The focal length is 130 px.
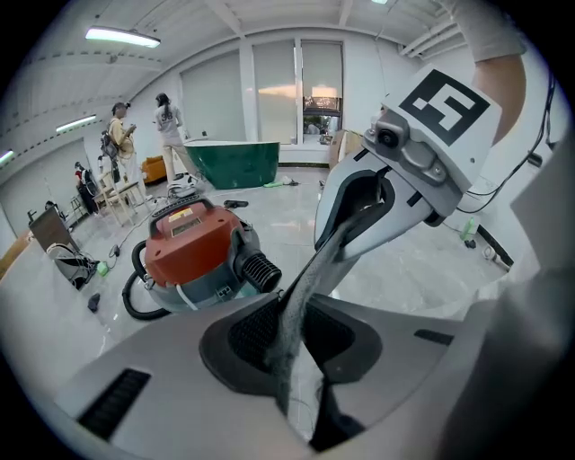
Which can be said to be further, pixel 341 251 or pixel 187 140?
pixel 187 140

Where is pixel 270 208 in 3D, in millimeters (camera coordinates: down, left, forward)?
(-169, 136, 1169)

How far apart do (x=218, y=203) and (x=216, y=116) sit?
2.38m

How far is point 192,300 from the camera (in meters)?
0.19

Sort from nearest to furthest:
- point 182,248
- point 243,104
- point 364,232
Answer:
point 364,232, point 182,248, point 243,104

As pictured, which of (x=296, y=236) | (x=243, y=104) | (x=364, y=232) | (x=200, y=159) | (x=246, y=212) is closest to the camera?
(x=364, y=232)

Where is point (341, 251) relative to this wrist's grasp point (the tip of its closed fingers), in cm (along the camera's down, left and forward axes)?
(-3.2, -4.2, 0.8)

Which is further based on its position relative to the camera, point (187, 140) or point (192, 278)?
point (187, 140)

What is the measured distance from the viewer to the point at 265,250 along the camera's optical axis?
2.536 feet

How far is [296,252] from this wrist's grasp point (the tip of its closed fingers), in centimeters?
64.6

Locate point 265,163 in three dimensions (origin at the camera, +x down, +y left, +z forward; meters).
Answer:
(-0.774, 0.248, 1.508)

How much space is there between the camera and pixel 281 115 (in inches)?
85.48

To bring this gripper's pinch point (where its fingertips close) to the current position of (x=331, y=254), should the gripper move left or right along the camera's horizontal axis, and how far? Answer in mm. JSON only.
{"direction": "right", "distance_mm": 30}

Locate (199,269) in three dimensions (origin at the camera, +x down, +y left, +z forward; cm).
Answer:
(6.8, 14.1, 19.2)

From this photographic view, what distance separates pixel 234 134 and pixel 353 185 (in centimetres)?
320.1

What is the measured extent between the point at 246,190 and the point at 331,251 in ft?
5.39

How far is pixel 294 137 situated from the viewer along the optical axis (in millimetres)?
2383

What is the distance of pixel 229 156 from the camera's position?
1.34m

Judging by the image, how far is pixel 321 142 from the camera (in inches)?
95.71

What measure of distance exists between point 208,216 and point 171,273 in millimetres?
125

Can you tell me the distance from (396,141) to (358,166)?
0.136 feet

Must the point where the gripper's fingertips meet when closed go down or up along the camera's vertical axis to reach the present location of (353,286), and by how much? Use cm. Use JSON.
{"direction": "down", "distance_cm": 21.3}

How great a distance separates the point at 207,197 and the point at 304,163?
194.6 cm

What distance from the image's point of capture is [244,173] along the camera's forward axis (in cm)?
152.3

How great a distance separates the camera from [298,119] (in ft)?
7.09

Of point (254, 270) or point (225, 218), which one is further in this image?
point (225, 218)

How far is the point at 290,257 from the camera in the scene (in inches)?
28.54
